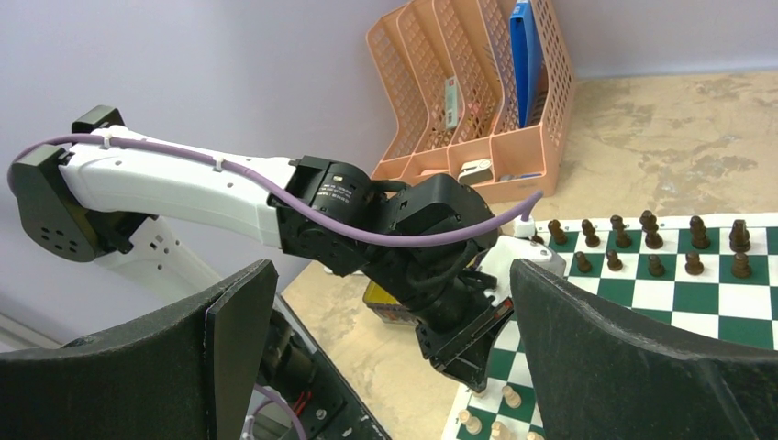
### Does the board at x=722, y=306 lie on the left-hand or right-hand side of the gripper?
Right.

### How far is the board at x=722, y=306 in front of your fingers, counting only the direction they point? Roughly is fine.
Approx. 10 cm.

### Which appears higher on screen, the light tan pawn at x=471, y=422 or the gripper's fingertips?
The gripper's fingertips.

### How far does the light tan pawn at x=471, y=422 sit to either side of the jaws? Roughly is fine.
Right 8 cm.

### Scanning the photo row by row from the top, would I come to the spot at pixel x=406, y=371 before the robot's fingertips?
No.

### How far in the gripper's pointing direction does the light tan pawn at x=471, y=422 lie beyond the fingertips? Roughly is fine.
Approx. 2 cm.

